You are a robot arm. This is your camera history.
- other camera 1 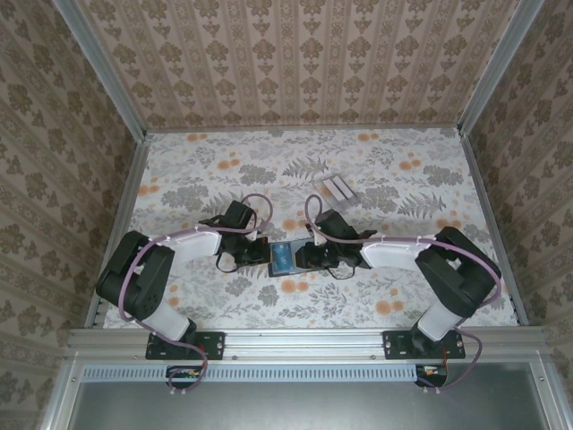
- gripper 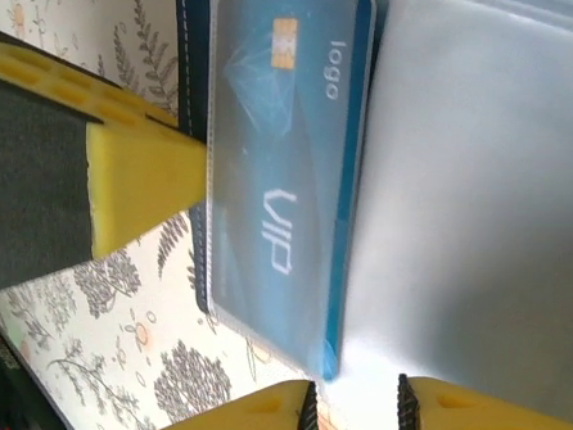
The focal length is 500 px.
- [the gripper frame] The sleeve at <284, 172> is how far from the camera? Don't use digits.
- five inches
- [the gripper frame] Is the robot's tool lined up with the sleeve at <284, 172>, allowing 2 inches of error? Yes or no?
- yes
